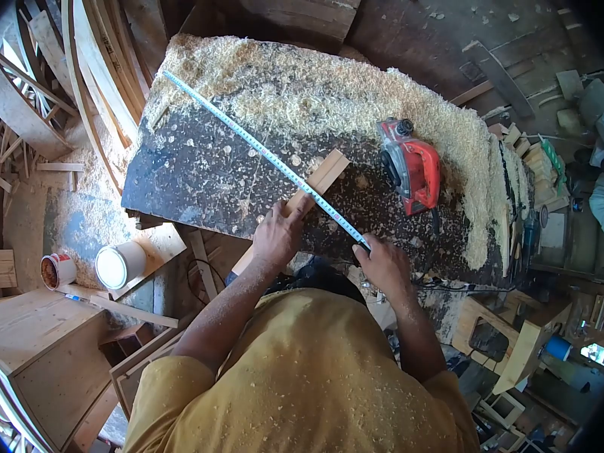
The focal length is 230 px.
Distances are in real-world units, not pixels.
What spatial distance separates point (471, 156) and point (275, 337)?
807 millimetres

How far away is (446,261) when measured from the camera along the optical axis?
2.077 feet

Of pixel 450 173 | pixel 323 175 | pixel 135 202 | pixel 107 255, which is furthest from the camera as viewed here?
pixel 107 255

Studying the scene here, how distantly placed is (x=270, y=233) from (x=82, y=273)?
1.326 metres

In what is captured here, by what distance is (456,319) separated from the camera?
158.6cm

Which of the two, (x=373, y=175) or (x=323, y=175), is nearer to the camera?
(x=323, y=175)

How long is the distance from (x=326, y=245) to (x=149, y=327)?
40.97 inches

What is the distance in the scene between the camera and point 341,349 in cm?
26.7

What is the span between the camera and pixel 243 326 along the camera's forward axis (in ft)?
1.209

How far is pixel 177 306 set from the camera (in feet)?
3.897

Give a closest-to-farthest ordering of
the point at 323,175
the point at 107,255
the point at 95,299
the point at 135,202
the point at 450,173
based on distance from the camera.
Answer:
the point at 323,175 → the point at 135,202 → the point at 450,173 → the point at 107,255 → the point at 95,299

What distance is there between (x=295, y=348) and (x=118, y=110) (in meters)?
0.983

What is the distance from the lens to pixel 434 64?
707 mm

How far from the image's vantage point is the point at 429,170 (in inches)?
18.39

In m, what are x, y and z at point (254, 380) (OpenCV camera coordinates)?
(-0.046, 0.157, 0.196)

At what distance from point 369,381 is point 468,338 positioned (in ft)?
6.373

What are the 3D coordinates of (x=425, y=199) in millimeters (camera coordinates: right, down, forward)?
(309, -67, 519)

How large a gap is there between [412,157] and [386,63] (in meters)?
0.679

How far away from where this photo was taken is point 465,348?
4.479 ft

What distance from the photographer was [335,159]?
46.9cm

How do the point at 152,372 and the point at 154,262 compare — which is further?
the point at 154,262

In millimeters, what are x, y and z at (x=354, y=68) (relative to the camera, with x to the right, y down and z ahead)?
(169, -483, 576)

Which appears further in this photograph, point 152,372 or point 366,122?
point 366,122
